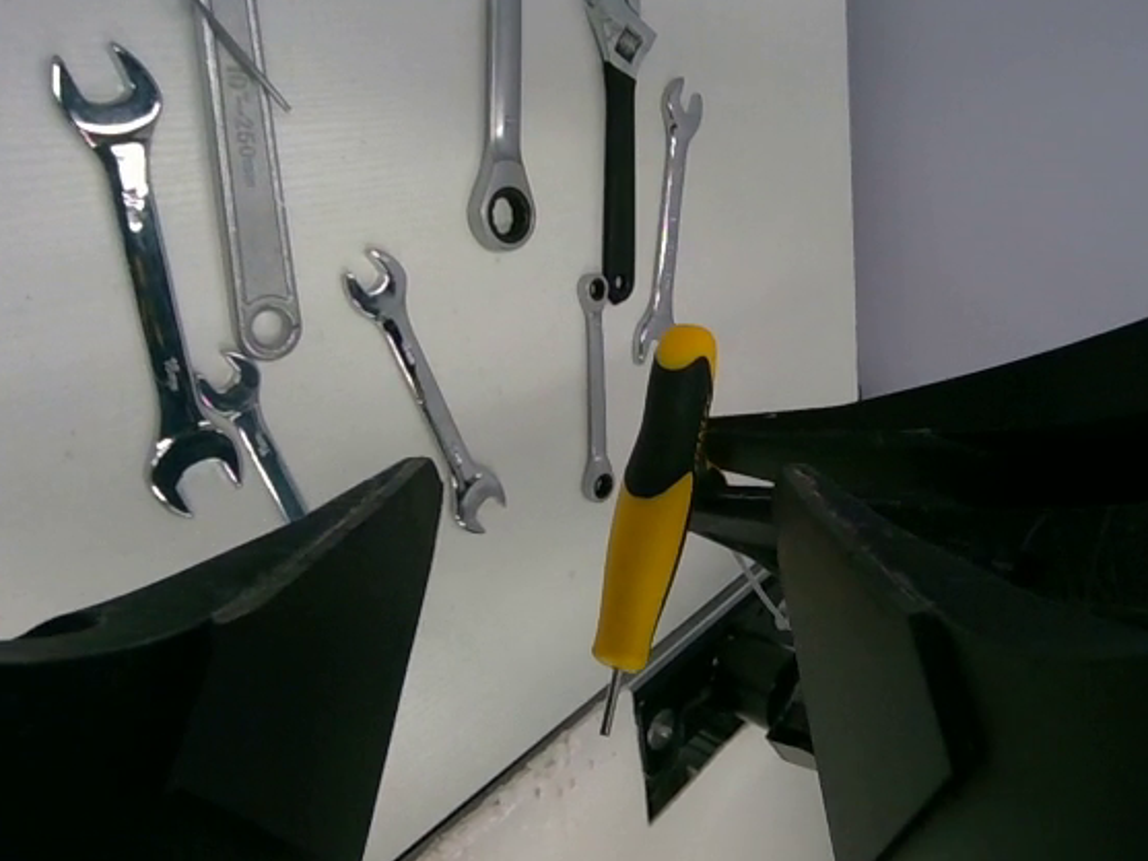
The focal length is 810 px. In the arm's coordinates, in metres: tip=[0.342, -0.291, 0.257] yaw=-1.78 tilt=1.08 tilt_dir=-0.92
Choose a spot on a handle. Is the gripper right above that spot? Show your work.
Handle: pixel (656, 499)
Going straight down, the gripper lands at: (136, 371)
Offset right in the image ≈ 0.015 m
Offset up in the image ≈ -0.008 m
Image right, in the arm's axes = (cos(yaw), sin(yaw)) = (cos(-1.78), sin(-1.78)) = (-0.208, -0.978)
Image up, in the arm's axes = (-sin(yaw), cos(yaw)) = (0.978, -0.208)
Move = offset right × image right + offset up × image up = 0.015 × (-0.208, -0.978) + (-0.008) × (0.978, -0.208) = (-0.011, -0.013) m
Goal = tip + move = (0.342, -0.291) + (-0.011, -0.013) = (0.331, -0.304) m
Length of the move = √((-0.011)² + (-0.013)²) = 0.017 m
Lined up (within 0.02 m)? 0.017 < 0.02, so yes
